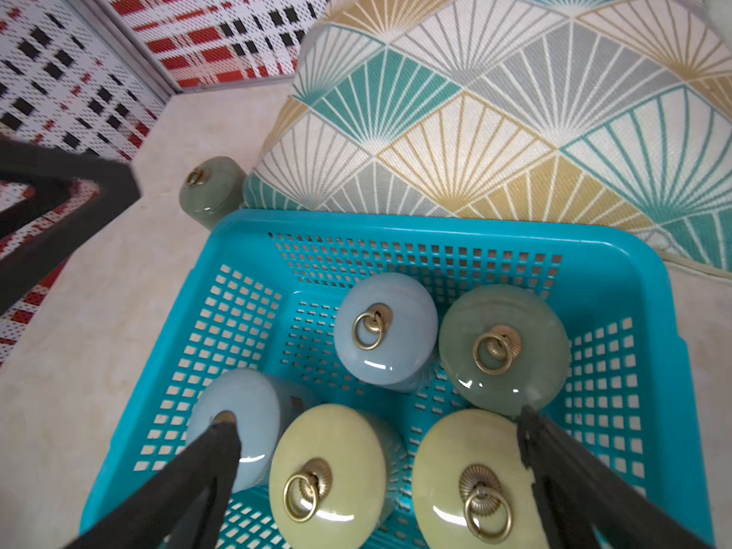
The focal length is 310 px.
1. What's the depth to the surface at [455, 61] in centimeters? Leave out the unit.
21.7
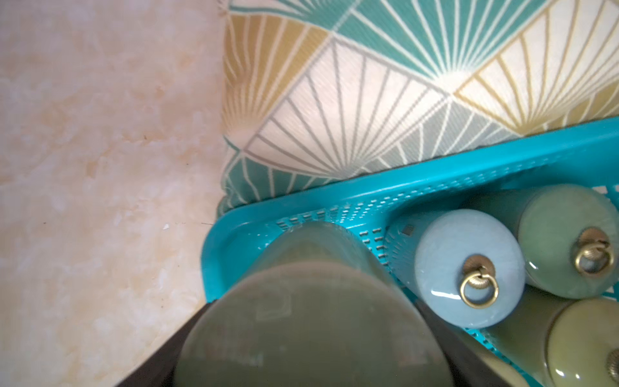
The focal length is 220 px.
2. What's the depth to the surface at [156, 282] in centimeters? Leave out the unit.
24.5
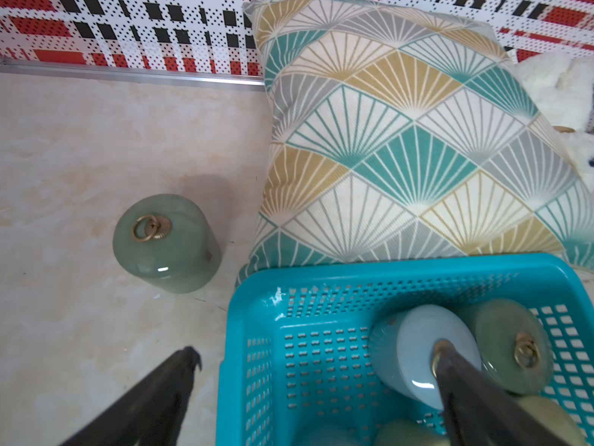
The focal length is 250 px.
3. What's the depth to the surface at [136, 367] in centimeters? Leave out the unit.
27.3
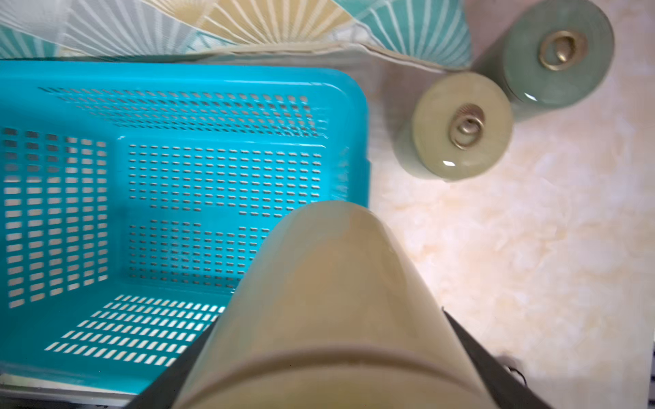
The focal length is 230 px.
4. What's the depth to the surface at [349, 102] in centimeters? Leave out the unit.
17.6
